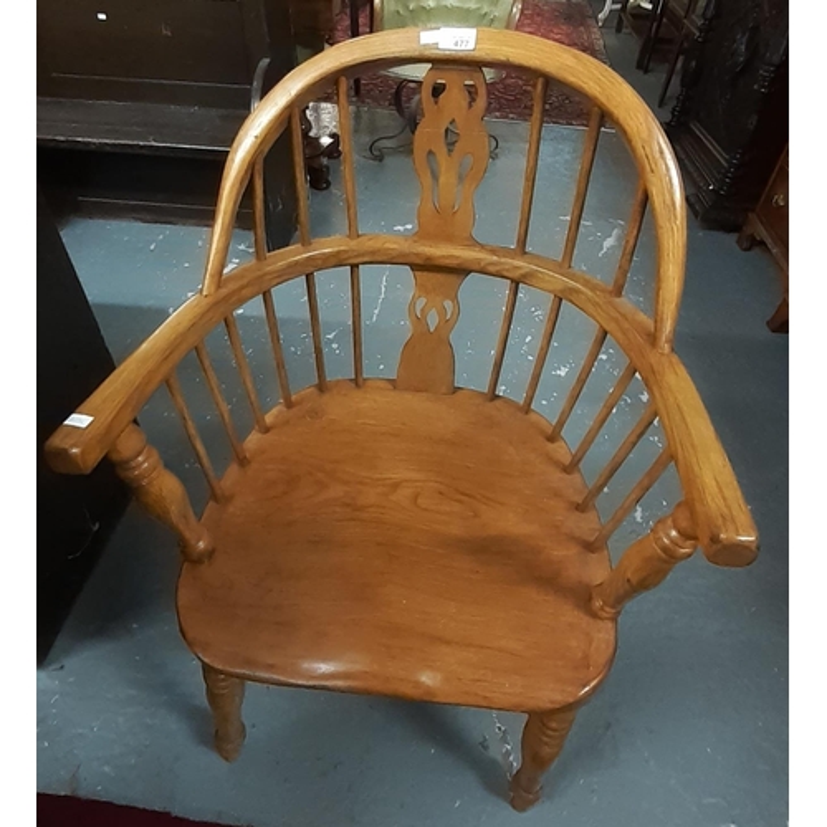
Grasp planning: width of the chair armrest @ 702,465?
4.5 cm

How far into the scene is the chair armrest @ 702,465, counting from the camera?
97.4 cm

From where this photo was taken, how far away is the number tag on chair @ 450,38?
114.2 cm

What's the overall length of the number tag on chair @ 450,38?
6.1 cm

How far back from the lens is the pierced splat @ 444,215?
126.0 cm

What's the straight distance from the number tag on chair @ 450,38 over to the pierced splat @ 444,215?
20.6 cm

